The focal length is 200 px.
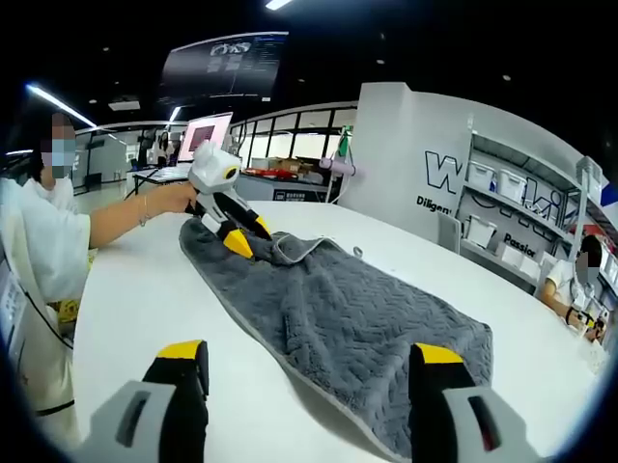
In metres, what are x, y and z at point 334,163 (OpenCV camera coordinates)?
(0.300, -1.033, 2.272)

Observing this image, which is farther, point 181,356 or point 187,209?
point 187,209

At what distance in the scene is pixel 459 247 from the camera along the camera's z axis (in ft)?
3.440

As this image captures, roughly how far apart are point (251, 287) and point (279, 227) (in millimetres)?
346

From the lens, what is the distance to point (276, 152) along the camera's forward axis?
15.123 ft

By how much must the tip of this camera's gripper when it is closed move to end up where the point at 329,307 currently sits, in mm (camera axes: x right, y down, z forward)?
(17, 26, 151)

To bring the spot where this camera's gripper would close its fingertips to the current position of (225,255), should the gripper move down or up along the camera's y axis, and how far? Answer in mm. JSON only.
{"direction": "up", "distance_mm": 45}

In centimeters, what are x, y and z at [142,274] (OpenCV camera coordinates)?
(-27.6, 4.1, 25.2)

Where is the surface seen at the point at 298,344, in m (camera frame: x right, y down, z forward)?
(-0.011, 0.097, 0.191)

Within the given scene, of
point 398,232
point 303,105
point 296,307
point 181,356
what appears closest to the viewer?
point 181,356

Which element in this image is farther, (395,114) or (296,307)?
(395,114)

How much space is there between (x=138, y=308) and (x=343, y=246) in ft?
1.593

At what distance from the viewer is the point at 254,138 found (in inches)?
201.24

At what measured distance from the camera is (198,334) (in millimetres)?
192

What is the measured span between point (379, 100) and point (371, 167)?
3.521 feet

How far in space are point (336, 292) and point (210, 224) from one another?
0.221 meters

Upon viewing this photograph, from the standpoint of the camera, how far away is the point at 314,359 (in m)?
0.170

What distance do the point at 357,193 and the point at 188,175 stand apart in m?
2.774

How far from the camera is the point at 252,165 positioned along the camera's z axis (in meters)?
2.822

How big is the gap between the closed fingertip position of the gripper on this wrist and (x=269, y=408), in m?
0.094

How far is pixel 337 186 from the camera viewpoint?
2.809 metres

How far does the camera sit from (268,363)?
183 millimetres

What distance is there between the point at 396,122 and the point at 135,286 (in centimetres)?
304.9

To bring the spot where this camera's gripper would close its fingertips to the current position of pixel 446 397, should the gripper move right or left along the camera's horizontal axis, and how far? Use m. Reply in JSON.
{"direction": "right", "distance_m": 0.042}

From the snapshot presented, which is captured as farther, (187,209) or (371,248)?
(371,248)

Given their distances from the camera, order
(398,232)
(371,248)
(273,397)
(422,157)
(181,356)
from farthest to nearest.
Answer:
(422,157) → (398,232) → (371,248) → (273,397) → (181,356)

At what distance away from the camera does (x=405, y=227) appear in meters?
2.473
